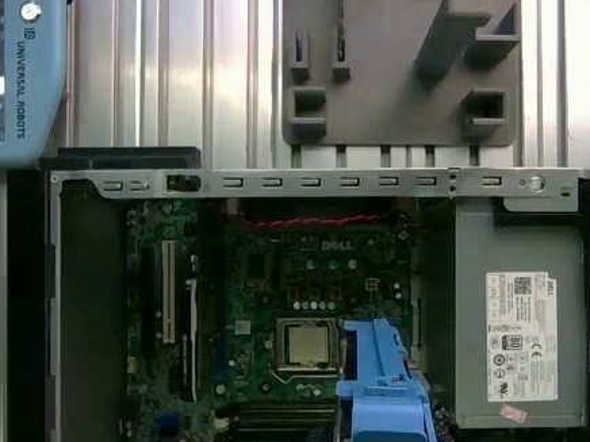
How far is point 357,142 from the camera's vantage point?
471mm

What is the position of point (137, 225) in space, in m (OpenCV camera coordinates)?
(-0.133, 0.004, 0.472)

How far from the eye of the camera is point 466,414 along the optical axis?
0.308 metres

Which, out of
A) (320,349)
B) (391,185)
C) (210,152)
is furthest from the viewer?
(210,152)

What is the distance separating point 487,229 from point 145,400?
0.323 metres

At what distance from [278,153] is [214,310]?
148 mm

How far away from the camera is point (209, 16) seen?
1.605 ft

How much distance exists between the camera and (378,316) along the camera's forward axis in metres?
0.451

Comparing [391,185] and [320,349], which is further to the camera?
[320,349]

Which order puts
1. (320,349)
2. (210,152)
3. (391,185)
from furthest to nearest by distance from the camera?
(210,152) > (320,349) > (391,185)

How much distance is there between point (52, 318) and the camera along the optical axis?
0.320 meters

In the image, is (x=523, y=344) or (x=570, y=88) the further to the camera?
(x=570, y=88)

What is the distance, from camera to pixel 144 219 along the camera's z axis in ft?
1.545

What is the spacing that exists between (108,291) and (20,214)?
133 millimetres

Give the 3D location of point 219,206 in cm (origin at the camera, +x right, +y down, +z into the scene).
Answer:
(-6.3, -1.2, 46.4)

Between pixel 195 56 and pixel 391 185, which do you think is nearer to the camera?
pixel 391 185

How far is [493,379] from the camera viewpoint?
0.307 m

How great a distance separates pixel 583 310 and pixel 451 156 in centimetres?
20.3

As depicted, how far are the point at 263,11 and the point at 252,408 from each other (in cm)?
34.7

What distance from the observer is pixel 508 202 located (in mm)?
300

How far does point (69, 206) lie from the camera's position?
0.342m

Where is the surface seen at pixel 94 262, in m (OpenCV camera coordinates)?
(-0.142, 0.030, 0.395)

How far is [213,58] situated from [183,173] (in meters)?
0.210
